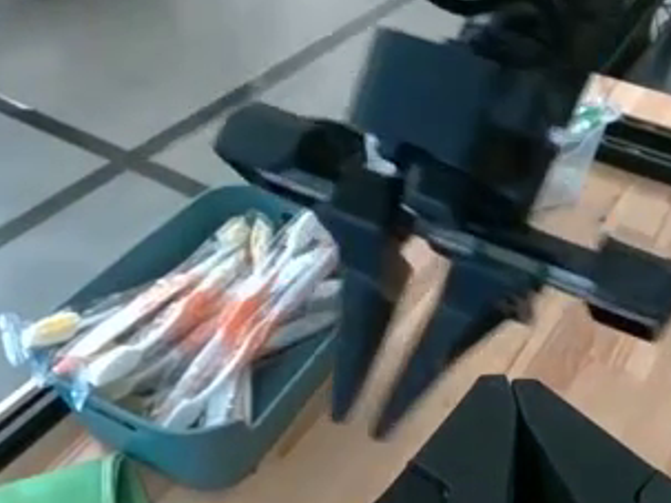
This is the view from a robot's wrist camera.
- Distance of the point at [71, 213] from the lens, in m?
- 2.254 m from the camera.
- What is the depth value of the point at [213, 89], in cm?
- 288.2 cm from the camera.
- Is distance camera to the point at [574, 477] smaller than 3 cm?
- no
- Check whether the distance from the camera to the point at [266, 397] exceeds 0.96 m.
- no
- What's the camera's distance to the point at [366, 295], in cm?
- Roughly 28.3 cm.
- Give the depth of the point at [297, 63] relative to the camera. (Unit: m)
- That's 3.051 m.
